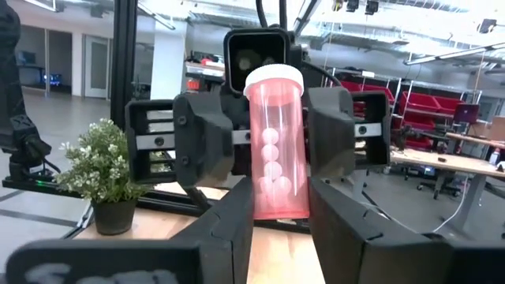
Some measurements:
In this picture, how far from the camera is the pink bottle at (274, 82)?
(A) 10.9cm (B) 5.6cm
A
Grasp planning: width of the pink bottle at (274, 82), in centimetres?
2.2cm
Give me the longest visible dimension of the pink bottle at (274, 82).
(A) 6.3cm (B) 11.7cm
A
